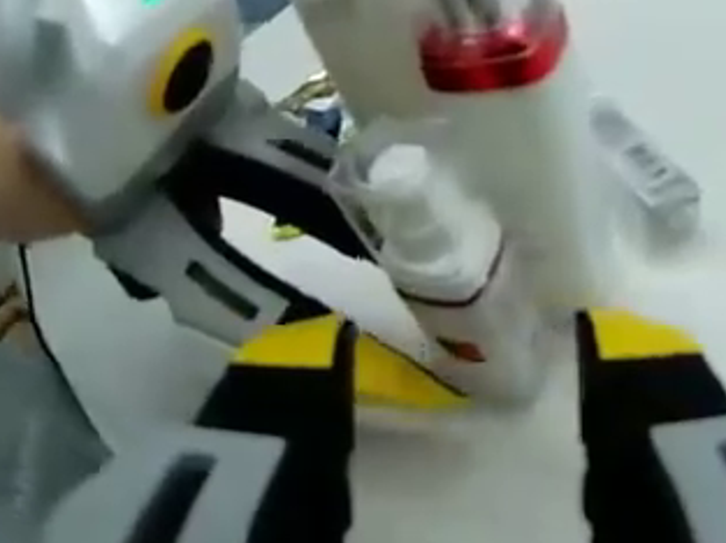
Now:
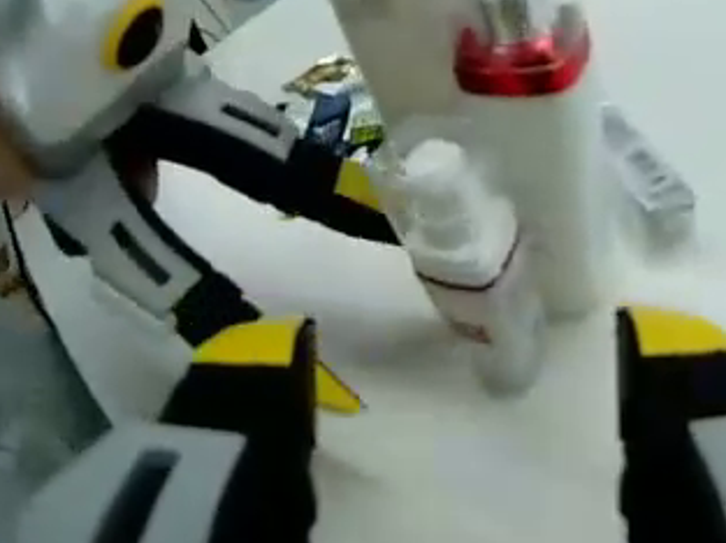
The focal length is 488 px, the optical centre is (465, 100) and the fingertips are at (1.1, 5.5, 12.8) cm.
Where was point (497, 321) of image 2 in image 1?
[489, 335]
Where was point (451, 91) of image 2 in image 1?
[420, 91]
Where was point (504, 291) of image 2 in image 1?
[492, 302]
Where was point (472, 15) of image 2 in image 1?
[433, 5]
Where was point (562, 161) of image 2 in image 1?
[544, 158]
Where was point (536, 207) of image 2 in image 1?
[520, 210]
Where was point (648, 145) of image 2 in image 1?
[646, 138]
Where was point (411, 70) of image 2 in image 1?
[379, 72]
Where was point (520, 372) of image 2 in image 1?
[523, 387]
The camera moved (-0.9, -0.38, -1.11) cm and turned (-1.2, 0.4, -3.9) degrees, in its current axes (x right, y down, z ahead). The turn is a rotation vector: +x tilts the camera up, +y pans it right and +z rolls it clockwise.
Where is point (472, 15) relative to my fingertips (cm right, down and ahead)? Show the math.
Match in image 1: (433, 5)
Lens distortion: small
With the camera's turn undone = (433, 5) rotated by (1.2, -0.4, 3.9) degrees = (436, -8)
Shift in x = 436 - 472 = -36 px
Pixels from centre = 436 - 465 = -29 px
Depth = (focal length · move right - pixels from centre · move ahead) / shift = (488 · (-0.9) - (-29) · (-1.11)) / (-36) = (-439.2 - 32.19) / (-36) = -471.39 / (-36) = 13.1 cm
Right of the camera = (x - centre x) · depth / focal length = (472 - 465) · 13.1 / 488 = 0.2 cm
Down from the camera = (y - centre y) · depth / focal length = (15 - 100) · 13.1 / 488 = -2.3 cm
From the fingertips = (right, down, depth) - fingertips = (0.2, -2.3, 13.1) - (1.1, 5.5, 12.8) = (-0.9, -7.8, 0.3) cm
Between the fingers? no
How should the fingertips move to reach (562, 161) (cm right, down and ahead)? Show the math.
Match in image 1: (544, 158)
Lens distortion: small
With the camera's turn undone = (544, 158) rotated by (1.2, -0.4, 3.9) degrees = (537, 153)
Shift in x = 537 - 562 = -25 px
Pixels from centre = 537 - 465 = 72 px
Depth = (focal length · move right - pixels from centre · move ahead) / shift = (488 · (-0.9) - 72 · (-1.11)) / (-25) = (-439.2 - (-79.92)) / (-25) = -359.28 / (-25) = 14.4 cm
Right of the camera = (x - centre x) · depth / focal length = (562 - 465) · 14.4 / 488 = 2.9 cm
Down from the camera = (y - centre y) · depth / focal length = (161 - 100) · 14.4 / 488 = 1.8 cm
From the fingertips = (right, down, depth) - fingertips = (2.9, 1.8, 14.4) - (1.1, 5.5, 12.8) = (1.8, -3.7, 1.6) cm
Between the fingers? no
